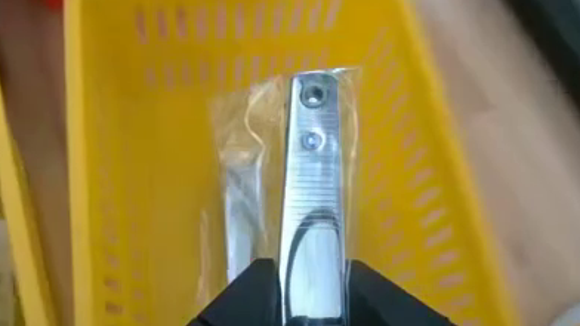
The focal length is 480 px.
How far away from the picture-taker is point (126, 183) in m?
0.167

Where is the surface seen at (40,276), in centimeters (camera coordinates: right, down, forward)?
(-6.7, 3.0, 12.4)

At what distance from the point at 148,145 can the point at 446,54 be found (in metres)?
0.146

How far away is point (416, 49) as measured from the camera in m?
0.163

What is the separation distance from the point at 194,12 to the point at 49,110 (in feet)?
0.253

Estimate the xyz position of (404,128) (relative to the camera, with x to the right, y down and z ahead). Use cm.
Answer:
(4.0, -1.2, 17.1)

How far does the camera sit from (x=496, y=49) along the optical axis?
0.243 metres

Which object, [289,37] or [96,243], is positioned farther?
[289,37]

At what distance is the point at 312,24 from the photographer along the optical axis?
18.6 cm

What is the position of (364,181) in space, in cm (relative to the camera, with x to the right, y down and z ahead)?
(2.9, 0.8, 19.3)

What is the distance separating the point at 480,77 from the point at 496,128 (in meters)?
0.027

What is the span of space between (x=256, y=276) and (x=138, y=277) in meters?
0.080

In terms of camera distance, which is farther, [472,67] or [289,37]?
[472,67]

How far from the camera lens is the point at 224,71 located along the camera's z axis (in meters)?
0.195

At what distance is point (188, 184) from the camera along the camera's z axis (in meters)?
0.186

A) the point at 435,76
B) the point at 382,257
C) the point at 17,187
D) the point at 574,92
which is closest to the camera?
the point at 17,187

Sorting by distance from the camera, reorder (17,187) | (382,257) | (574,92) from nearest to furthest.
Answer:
(17,187), (382,257), (574,92)

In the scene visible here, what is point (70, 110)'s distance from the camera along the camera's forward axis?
5.29 inches

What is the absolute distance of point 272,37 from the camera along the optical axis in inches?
7.34

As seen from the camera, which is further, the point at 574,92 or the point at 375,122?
the point at 574,92

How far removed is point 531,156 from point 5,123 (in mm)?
209

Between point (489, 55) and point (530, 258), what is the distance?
0.329ft

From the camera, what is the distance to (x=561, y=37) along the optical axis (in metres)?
0.234
